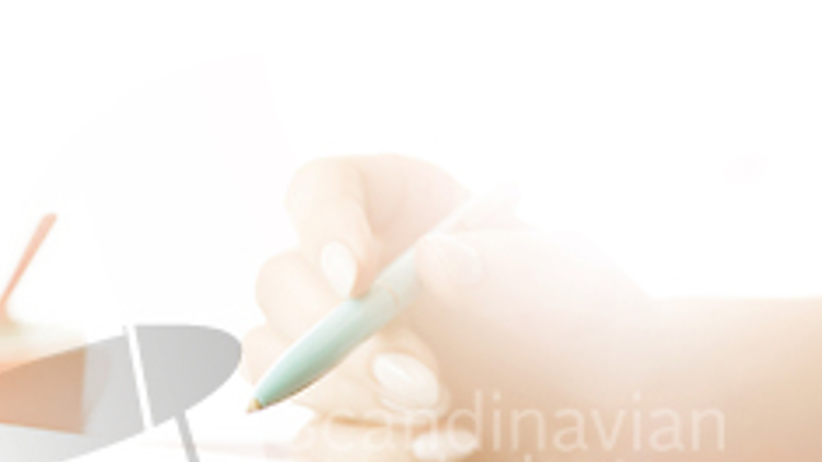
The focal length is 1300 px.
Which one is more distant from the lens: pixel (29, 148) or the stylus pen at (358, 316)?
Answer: Pixel (29, 148)
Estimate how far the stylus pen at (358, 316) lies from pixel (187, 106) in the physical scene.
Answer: 10.9 centimetres
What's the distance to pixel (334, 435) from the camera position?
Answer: 35.8 centimetres
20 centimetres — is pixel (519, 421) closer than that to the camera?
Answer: No
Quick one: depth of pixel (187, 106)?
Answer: 38.6 centimetres
